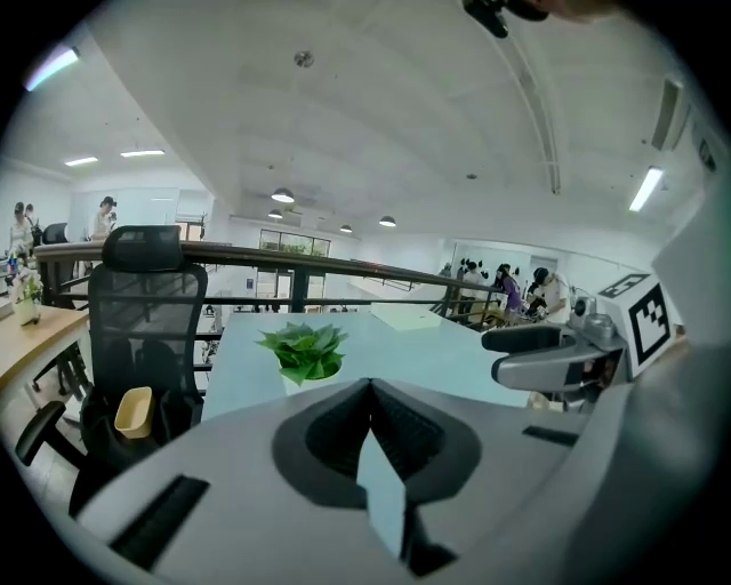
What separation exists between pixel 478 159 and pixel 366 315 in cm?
408.2

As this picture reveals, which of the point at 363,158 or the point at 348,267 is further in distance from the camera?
the point at 363,158

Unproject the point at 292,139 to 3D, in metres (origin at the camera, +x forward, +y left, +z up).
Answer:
(2.970, 1.640, 3.507)

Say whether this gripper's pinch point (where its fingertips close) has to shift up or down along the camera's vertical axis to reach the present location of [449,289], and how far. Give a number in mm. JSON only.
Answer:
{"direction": "up", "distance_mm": 96}

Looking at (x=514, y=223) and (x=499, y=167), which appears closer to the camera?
(x=499, y=167)

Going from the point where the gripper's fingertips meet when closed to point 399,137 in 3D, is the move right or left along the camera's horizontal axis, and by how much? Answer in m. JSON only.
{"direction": "right", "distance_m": 0.667}

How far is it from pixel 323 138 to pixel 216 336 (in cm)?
431.5

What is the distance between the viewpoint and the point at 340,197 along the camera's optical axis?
19.516 ft

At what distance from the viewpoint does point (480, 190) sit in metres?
3.584

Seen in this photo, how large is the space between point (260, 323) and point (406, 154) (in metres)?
4.414

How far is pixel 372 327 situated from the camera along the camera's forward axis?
29.51 inches

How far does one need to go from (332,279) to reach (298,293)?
8.399 metres

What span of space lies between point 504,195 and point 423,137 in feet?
7.821

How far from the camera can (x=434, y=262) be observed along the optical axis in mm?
5218

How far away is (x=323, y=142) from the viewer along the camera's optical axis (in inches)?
122.10

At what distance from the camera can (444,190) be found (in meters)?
4.333

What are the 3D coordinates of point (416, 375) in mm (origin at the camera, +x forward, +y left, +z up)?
(450, -144, -230)

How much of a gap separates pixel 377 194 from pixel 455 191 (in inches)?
100.57

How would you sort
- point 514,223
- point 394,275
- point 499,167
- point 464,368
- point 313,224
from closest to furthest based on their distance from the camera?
point 464,368 < point 394,275 < point 499,167 < point 514,223 < point 313,224

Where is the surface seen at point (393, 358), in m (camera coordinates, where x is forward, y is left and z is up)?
(0.524, -0.089, -0.204)

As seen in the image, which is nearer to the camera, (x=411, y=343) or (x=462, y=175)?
(x=411, y=343)

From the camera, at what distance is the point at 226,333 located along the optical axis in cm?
45.5

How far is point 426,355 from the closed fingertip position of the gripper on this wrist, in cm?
52.2

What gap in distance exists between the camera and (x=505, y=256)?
456.9cm

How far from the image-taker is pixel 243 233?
605.0 cm

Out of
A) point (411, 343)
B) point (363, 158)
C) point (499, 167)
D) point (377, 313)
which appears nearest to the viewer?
point (411, 343)

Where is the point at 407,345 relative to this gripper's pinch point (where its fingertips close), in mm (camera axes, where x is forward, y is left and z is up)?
(511, -149, -140)
